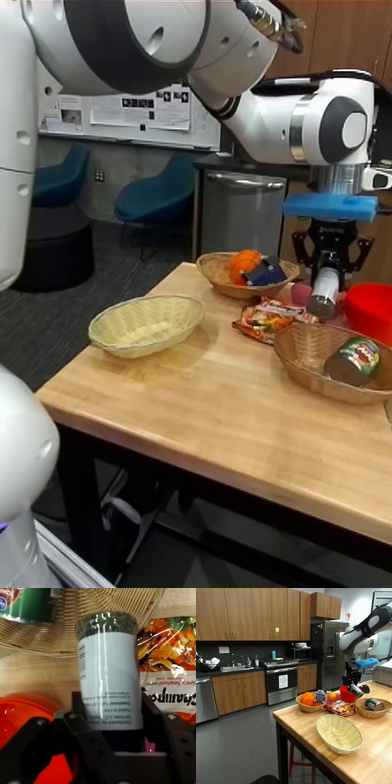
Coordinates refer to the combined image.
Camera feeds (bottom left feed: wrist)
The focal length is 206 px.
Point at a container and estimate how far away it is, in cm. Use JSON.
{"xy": [109, 674], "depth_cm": 13.2}
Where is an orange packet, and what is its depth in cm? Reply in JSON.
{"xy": [187, 649], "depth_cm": 23.1}
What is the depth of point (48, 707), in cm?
22.5
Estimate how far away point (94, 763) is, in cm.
7.9
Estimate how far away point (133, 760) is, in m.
0.091
